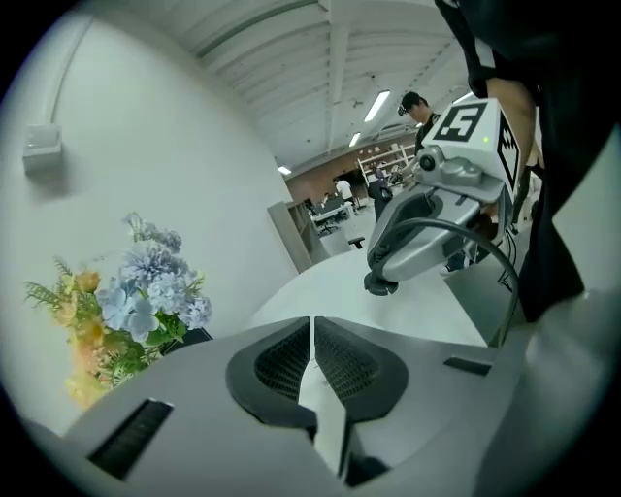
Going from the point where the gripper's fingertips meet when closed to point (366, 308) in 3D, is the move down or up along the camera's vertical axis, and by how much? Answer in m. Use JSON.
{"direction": "down", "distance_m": 0.067}

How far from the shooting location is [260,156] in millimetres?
1339

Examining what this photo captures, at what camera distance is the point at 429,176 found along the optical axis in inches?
4.80

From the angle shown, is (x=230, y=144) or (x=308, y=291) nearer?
(x=308, y=291)

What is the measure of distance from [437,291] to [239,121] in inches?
70.72

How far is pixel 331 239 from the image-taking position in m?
1.950

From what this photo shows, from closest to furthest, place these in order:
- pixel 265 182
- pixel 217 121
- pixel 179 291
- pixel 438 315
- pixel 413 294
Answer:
1. pixel 179 291
2. pixel 438 315
3. pixel 413 294
4. pixel 217 121
5. pixel 265 182

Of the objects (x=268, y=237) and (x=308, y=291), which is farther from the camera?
(x=268, y=237)

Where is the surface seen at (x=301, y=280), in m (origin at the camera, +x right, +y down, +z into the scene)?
(-0.030, 0.110, 0.478)

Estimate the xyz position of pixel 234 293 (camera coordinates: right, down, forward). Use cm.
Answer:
(-27.5, 16.9, 48.5)

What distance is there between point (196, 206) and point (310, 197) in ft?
13.540

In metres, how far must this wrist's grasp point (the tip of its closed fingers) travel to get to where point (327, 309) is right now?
0.216

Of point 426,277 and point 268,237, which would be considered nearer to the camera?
point 426,277

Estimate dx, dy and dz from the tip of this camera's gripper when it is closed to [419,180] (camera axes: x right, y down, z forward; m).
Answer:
(0.119, -0.131, 0.029)

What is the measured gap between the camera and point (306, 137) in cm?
334.3

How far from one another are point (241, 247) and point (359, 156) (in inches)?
187.80

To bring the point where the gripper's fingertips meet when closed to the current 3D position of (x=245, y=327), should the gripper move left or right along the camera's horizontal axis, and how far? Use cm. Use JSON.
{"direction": "left", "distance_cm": 17.9}

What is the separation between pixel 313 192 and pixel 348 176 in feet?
3.936

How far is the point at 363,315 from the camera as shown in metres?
0.252

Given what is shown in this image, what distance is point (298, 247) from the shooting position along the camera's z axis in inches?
44.38

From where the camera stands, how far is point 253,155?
117.1 centimetres

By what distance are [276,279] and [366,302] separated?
62.7 cm

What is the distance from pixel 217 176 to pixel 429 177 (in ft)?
2.622

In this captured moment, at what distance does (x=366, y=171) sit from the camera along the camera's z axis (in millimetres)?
4110

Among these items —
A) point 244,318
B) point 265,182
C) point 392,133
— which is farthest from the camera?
point 392,133

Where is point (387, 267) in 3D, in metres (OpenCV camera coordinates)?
(0.066, 0.017, 0.116)

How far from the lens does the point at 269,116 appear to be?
6.974ft
